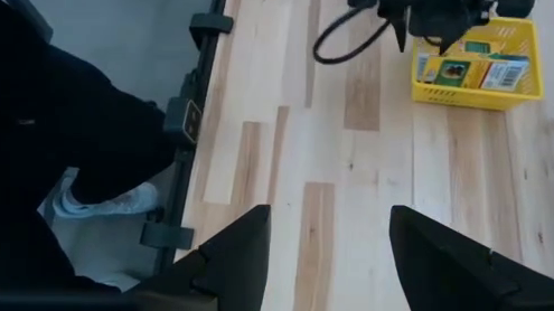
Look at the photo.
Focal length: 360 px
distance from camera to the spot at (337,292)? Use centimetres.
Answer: 39.8
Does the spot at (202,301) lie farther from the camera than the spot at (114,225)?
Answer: No
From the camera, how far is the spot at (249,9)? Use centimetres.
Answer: 54.1
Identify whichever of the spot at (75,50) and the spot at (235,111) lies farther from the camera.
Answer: spot at (75,50)
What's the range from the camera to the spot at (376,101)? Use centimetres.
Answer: 47.6
